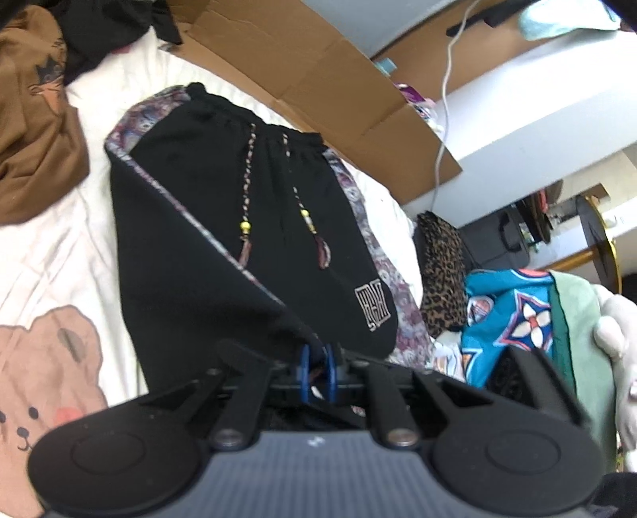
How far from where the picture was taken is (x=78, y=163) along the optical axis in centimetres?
19.8

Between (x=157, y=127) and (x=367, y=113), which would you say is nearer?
(x=157, y=127)

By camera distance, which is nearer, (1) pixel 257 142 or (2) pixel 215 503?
(2) pixel 215 503

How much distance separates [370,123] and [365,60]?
15.1 centimetres

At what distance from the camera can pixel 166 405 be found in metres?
0.073

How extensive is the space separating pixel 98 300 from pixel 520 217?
1204 millimetres

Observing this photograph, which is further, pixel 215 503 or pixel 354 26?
pixel 354 26

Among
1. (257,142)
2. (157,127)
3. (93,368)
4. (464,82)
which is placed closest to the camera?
(93,368)

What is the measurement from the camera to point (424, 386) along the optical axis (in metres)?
0.081

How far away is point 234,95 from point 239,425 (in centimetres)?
54.1

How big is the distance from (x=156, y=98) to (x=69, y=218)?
0.190m

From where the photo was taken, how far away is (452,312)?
24.11 inches

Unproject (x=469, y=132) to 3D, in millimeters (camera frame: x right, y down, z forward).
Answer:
(403, -385, 648)

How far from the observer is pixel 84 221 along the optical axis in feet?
0.748

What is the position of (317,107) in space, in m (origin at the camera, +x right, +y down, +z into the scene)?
(-0.001, -0.374, 0.581)

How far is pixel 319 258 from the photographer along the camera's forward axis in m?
0.398

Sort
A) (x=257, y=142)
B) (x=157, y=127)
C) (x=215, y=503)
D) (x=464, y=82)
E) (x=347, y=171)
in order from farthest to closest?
(x=464, y=82) → (x=347, y=171) → (x=257, y=142) → (x=157, y=127) → (x=215, y=503)

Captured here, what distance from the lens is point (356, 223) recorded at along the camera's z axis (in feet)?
1.684

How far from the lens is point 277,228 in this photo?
365mm

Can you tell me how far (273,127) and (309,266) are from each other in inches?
9.28

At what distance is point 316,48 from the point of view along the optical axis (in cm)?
47.3

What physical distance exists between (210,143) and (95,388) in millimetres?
306

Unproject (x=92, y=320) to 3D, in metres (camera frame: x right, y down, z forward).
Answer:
(-0.206, 0.040, 0.211)
